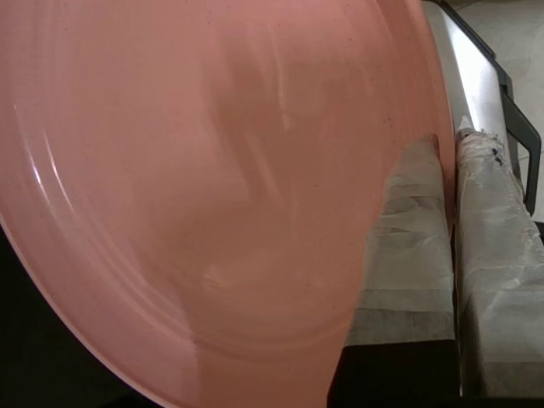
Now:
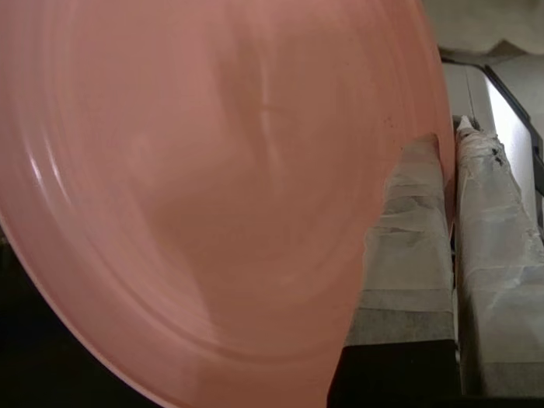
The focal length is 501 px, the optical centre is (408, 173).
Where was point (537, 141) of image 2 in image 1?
[505, 80]
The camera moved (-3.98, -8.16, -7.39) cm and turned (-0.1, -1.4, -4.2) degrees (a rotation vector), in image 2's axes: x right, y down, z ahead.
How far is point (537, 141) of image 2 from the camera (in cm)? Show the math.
In image 1: (505, 80)
Lens distortion: small
Without the rotation = (505, 80) rotated by (0.1, 1.4, 4.2) degrees = (524, 86)
Disparity in y = 86 − 141 = -55 px
Pixels from centre = 86 − 173 = -87 px
Depth = (focal length × move down − pixels from centre × move ahead) ÷ disparity = (501 × (-8.16) − (-87) × (-7.39)) ÷ (-55) = (-4088.16 − 642.93) ÷ (-55) = -4731.09 ÷ (-55) = 86.0 cm
